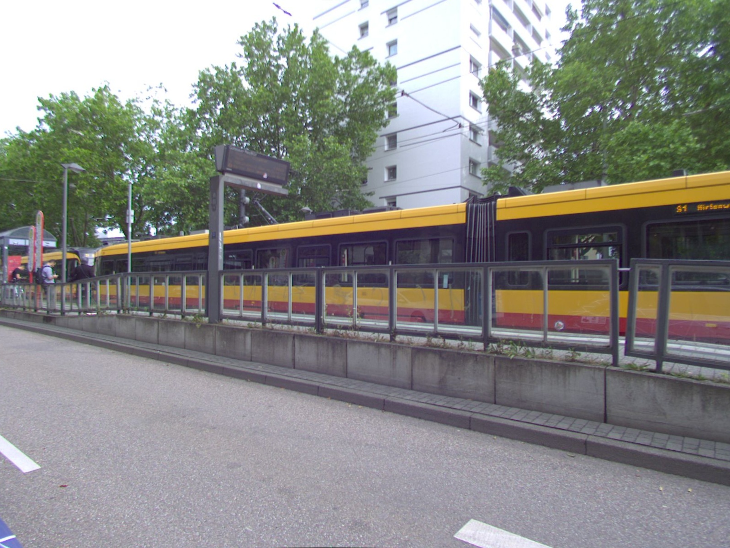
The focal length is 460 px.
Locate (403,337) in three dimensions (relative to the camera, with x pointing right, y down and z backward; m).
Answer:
(0.47, 0.77, -5.73)

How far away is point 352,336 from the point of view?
607 centimetres

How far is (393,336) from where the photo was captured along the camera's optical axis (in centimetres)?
605

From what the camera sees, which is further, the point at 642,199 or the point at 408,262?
the point at 642,199

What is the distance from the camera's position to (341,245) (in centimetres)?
1372

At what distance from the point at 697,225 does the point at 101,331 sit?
13857 mm

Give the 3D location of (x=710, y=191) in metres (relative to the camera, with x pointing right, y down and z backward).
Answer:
(6.17, -1.44, -8.68)

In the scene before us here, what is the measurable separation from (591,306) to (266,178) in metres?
7.07

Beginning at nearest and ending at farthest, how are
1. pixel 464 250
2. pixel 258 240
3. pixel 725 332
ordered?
pixel 725 332
pixel 464 250
pixel 258 240

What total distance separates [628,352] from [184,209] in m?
31.3

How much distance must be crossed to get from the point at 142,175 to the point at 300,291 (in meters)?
28.8

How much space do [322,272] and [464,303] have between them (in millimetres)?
5791

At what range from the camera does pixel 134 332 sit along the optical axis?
9.57 m

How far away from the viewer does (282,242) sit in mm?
15301

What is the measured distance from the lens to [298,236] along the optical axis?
1492 cm

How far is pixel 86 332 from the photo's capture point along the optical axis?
1113 cm

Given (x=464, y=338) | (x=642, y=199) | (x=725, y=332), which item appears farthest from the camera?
(x=642, y=199)

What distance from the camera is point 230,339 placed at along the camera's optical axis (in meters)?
7.49

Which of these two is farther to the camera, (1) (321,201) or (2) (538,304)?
(1) (321,201)

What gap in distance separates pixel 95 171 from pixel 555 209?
3655 centimetres

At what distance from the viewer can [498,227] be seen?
11.1 metres

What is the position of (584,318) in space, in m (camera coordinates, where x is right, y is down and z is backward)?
(4.51, 0.90, -9.79)

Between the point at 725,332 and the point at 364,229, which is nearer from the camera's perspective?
the point at 725,332
